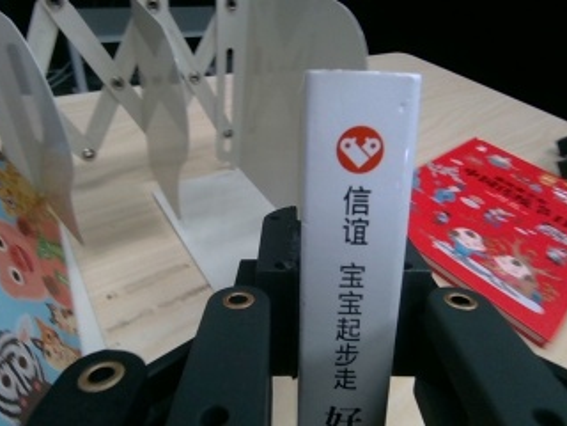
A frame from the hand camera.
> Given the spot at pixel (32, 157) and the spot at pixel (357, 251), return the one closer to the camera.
spot at pixel (357, 251)
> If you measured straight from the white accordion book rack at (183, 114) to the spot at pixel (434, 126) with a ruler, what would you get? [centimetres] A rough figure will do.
40
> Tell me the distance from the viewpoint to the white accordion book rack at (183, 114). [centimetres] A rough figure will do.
21
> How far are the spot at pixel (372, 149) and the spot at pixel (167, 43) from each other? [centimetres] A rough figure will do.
18
